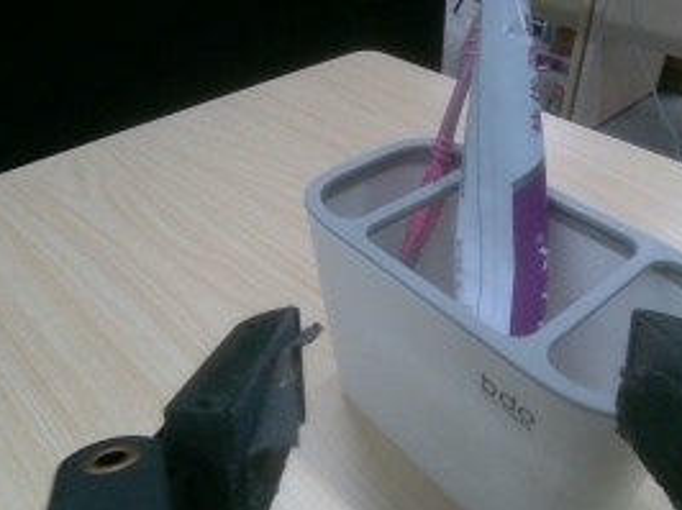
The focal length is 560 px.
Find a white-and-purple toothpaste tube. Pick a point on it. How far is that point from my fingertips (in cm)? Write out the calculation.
Where the fingertips would meet: at (455, 339), depth: about 11.2 cm
White-and-purple toothpaste tube: at (501, 239), depth: about 20.4 cm
Forward = object depth - fingertip depth = 20.4 - 11.2 = 9.2 cm
Right of the fingertips: about 2.4 cm
Down from the fingertips: about -3.1 cm
Total distance = sqrt(forward^2 + right^2 + down^2) = sqrt(9.2^2 + 2.4^2 + (-3.1)^2) = 10.0 cm
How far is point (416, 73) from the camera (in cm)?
57.7
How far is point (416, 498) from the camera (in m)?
0.243
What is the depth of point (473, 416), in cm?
18.4
